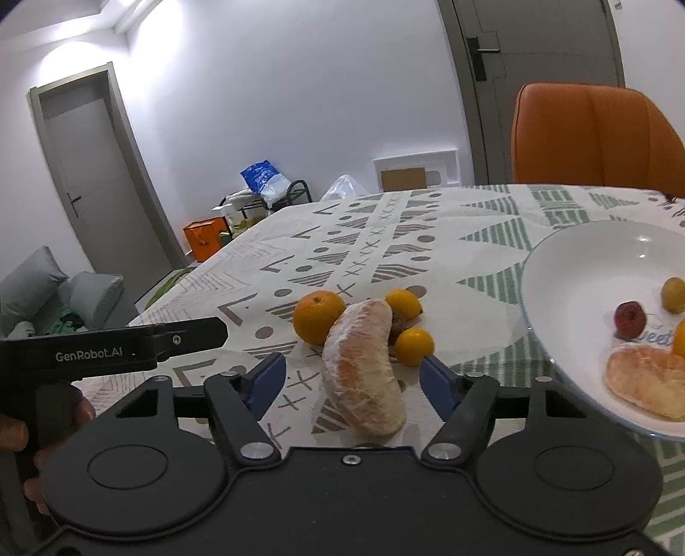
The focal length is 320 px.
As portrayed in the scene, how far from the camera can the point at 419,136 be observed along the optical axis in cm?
152.0

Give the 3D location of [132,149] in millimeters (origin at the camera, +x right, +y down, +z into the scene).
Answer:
(-1798, -1098, 2001)

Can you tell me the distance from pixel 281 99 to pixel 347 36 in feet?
1.83

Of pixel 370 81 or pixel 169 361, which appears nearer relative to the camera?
pixel 169 361

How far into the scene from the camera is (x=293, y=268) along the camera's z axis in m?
0.35

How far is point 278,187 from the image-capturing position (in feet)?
6.09

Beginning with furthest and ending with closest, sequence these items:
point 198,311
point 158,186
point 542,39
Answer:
point 158,186 → point 542,39 → point 198,311

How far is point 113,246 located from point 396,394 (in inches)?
107.97

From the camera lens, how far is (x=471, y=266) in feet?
0.88

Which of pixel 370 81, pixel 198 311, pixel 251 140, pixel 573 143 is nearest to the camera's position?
pixel 198 311

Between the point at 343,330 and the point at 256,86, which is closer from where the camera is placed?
the point at 343,330

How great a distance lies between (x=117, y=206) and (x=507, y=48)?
9.468 ft

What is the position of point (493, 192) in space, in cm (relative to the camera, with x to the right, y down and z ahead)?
(19.8, -12.6, 40.4)

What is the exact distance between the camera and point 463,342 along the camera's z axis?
0.20 m

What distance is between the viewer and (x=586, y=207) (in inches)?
11.86

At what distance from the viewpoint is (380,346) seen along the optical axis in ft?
0.56

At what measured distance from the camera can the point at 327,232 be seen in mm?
422

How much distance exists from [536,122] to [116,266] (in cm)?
277.9

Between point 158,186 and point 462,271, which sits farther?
point 158,186

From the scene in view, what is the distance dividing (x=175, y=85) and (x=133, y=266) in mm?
1505

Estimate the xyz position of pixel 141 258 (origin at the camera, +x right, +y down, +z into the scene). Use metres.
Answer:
(-1.807, -0.210, 2.314)

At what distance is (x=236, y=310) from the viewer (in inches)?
12.06

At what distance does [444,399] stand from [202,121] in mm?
2443
